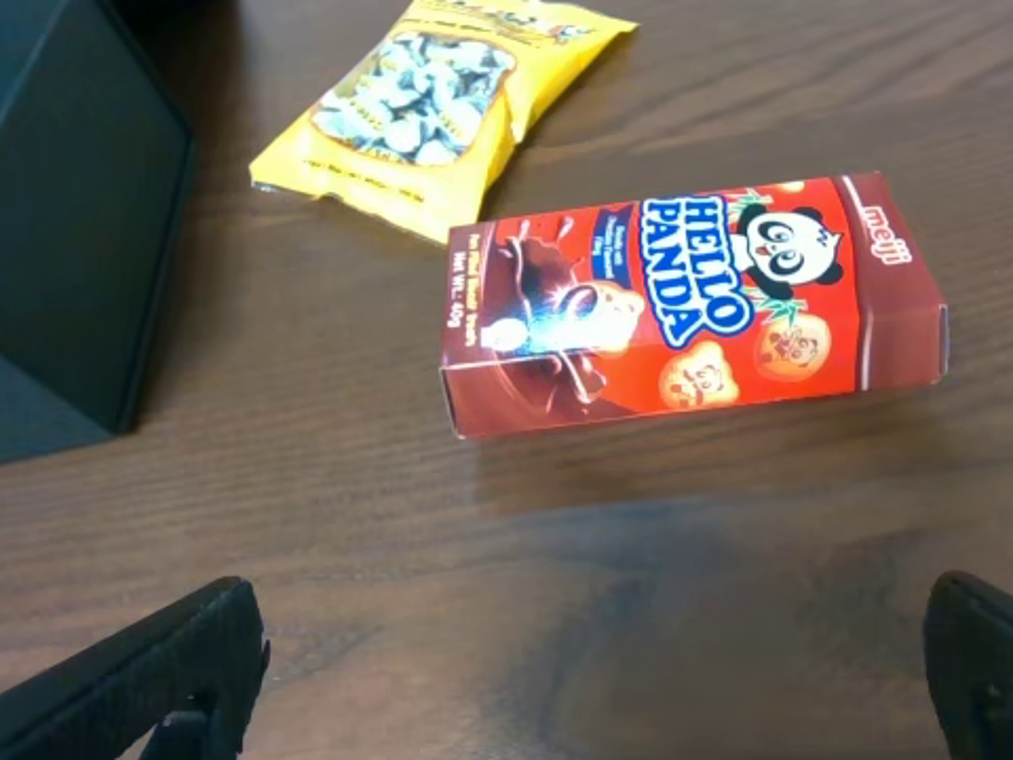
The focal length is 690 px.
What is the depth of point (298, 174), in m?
0.290
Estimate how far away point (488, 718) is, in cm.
17.9
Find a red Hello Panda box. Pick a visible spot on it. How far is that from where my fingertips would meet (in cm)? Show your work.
Where the fingertips would meet: at (581, 628), depth ≈ 9.5 cm
Red Hello Panda box: at (727, 296), depth ≈ 19.2 cm
Ahead = object depth - fingertip depth = 19.2 - 9.5 = 9.7 cm
Right of the fingertips ≈ 4.1 cm
Down from the fingertips ≈ -5.7 cm
Distance = sqrt(ahead^2 + right^2 + down^2) = sqrt(9.7^2 + 4.1^2 + (-5.7)^2) = 12.0 cm
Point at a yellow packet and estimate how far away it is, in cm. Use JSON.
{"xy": [399, 146], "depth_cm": 27.9}
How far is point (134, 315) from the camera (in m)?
0.263
